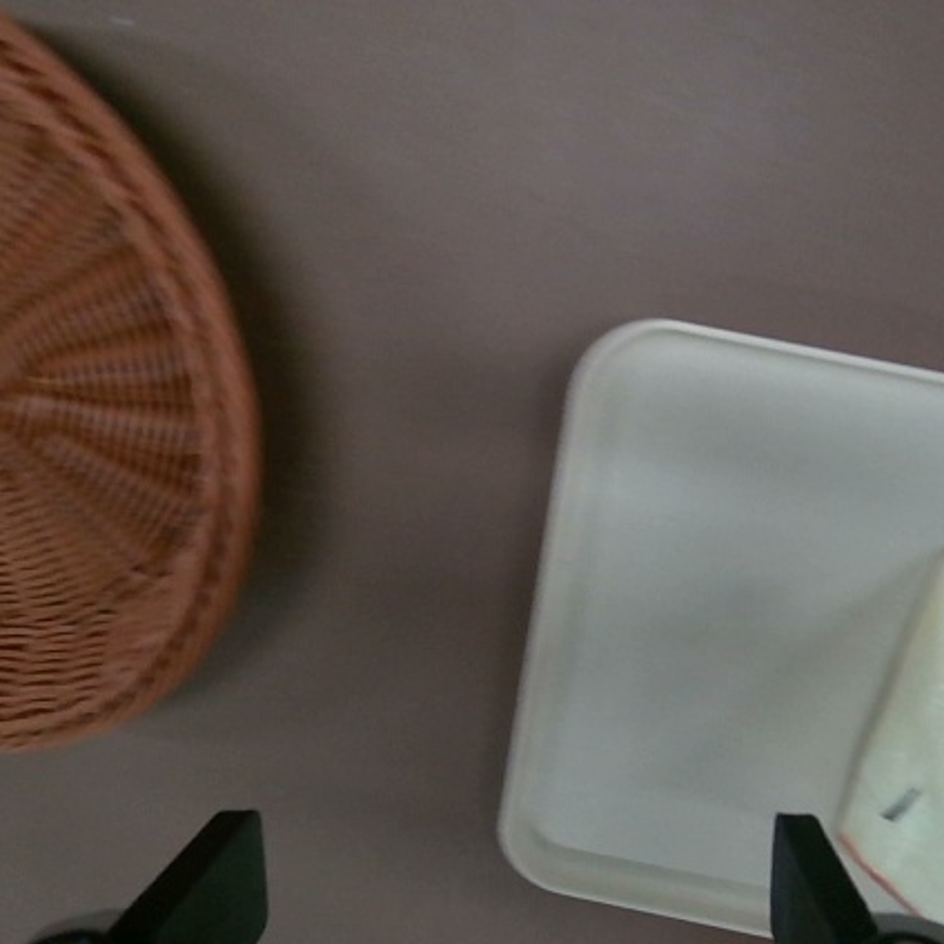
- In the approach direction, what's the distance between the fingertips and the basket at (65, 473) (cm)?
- 20.3 cm
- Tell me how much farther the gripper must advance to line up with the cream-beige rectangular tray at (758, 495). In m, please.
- 0.184 m
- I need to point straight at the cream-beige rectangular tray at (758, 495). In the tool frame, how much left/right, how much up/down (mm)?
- right: 79 mm, up: 42 mm
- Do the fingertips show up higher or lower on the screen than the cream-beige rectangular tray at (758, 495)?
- lower
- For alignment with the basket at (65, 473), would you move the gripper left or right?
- left
